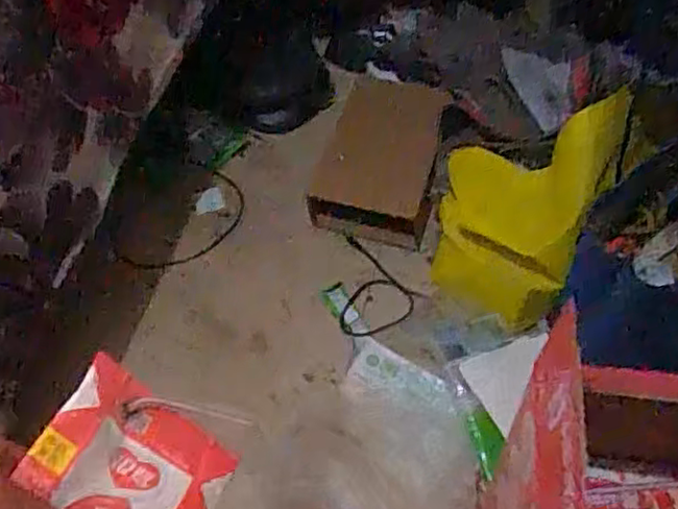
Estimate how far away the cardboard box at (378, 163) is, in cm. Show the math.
Endpoints: (395, 82), (358, 237)
Actual size ≈ 20.0 cm
Size in pixels = √((395 − 358)² + (237 − 82)²) = 159 px
Focal length ≈ 720 px
Depth = focal length × actual size / size in pixels = 720 × 20.0 / 159 = 90.6 cm
